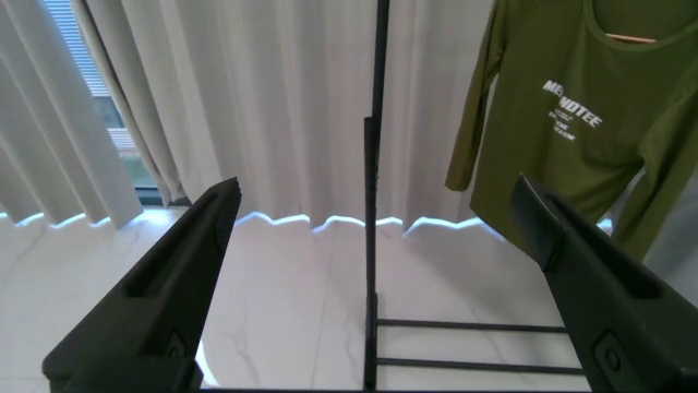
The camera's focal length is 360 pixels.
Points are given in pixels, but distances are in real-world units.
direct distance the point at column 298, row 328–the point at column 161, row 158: 1.0 metres.
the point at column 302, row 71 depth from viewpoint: 1.3 metres.
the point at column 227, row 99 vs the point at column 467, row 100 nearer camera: The point at column 467, row 100.
